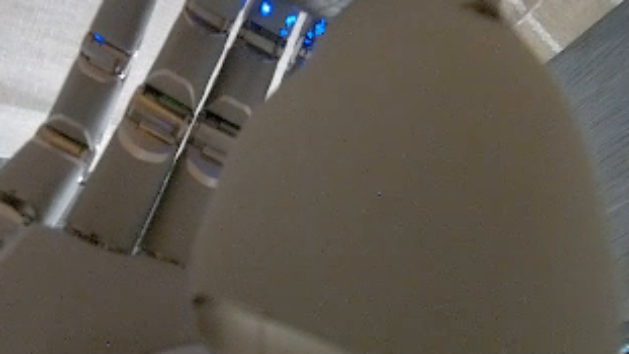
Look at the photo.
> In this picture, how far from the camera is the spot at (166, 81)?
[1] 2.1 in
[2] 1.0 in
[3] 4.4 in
[3]
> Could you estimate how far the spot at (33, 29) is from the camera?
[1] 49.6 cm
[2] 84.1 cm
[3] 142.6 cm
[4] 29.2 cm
[1]
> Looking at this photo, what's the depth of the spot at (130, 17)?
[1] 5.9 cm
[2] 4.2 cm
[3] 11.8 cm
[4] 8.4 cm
[3]
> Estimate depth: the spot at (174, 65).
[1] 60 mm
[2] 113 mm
[2]
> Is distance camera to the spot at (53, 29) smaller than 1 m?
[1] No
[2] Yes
[2]
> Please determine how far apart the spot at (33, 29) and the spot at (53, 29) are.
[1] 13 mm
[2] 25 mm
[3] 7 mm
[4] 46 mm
[2]
